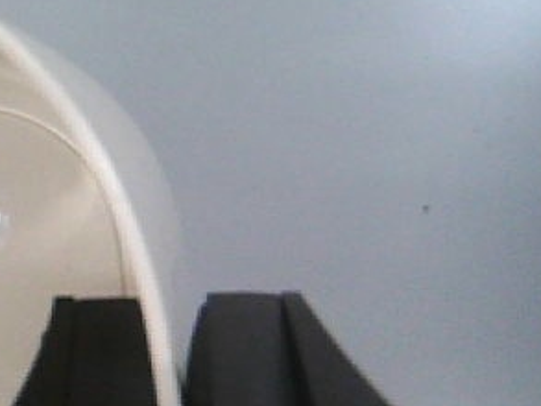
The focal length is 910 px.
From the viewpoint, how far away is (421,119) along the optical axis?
134.4 centimetres

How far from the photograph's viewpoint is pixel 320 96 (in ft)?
4.481

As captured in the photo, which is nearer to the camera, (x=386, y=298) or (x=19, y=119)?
(x=19, y=119)

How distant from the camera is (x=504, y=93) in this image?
1.371 meters

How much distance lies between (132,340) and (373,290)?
3.611 ft

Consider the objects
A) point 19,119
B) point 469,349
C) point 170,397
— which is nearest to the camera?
point 170,397

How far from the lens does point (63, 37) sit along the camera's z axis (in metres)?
1.436

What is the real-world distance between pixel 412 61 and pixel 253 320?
1335 millimetres

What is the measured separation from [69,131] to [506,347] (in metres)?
1.037

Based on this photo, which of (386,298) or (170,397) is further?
(386,298)

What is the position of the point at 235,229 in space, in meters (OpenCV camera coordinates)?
(-0.047, 0.036, 1.236)

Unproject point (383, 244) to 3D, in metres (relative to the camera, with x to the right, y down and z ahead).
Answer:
(0.145, 0.052, 1.226)

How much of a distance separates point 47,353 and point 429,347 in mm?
1080

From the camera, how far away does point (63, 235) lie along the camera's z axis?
7.18 inches

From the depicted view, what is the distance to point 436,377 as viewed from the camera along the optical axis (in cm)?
113.0

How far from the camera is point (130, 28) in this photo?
144.6 centimetres

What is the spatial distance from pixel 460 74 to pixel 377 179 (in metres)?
0.236

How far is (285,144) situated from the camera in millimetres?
1315

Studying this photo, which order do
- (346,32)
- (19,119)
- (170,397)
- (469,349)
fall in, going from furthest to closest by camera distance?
(346,32), (469,349), (19,119), (170,397)

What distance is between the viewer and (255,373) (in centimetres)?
9.9

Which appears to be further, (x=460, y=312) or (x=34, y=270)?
(x=460, y=312)

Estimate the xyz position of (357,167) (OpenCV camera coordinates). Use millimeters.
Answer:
(120, -51, 1295)

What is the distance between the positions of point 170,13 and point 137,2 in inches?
2.48
